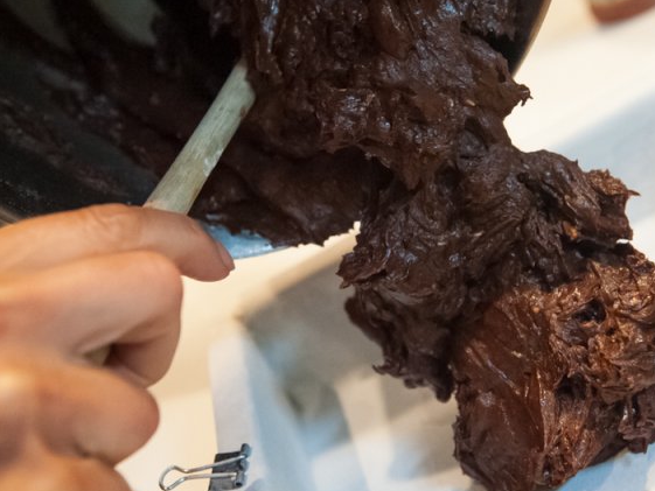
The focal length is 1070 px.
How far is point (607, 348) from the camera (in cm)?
35.5
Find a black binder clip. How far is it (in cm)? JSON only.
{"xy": [217, 478], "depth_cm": 36.0}
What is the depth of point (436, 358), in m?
0.397
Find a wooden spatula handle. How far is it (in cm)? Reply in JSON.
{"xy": [204, 145], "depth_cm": 34.8}
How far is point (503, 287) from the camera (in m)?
0.374
